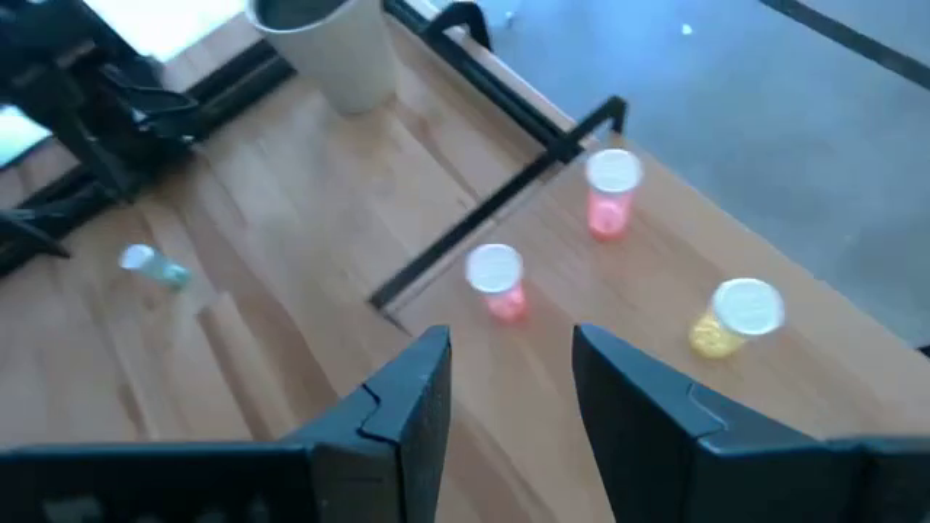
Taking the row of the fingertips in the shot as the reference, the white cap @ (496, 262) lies above it.
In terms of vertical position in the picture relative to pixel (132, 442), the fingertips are further up.
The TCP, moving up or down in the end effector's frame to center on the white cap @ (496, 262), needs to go 1 inch down.
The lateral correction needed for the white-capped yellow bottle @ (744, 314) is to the right.
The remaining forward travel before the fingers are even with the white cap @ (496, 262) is 5 inches.
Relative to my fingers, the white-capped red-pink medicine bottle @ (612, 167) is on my right.
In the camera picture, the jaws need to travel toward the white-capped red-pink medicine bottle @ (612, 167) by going up.
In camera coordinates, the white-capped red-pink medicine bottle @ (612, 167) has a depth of 10 inches.
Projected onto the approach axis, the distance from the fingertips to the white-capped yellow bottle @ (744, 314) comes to 3 inches.
